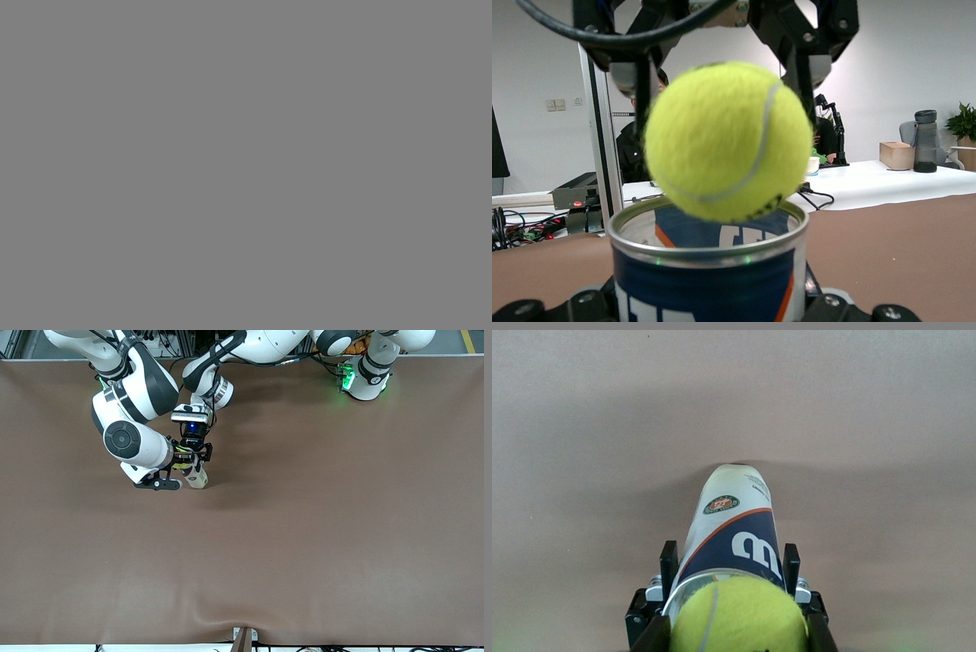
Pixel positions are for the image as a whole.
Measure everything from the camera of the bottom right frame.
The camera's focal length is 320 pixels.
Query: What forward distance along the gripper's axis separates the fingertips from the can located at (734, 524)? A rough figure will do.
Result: 0.05m
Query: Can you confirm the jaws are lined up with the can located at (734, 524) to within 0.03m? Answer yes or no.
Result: no
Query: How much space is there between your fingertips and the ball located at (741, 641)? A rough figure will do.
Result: 0.04m
